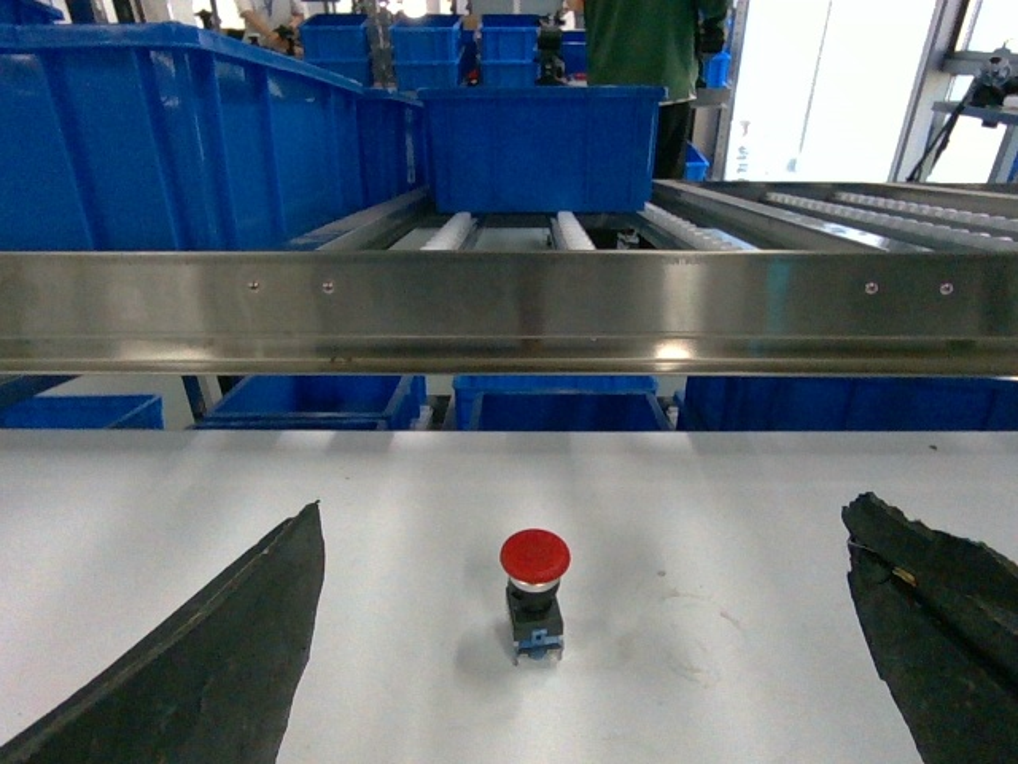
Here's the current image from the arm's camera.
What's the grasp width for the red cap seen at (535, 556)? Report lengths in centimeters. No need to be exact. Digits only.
4
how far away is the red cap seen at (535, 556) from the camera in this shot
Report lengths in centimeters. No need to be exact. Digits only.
34
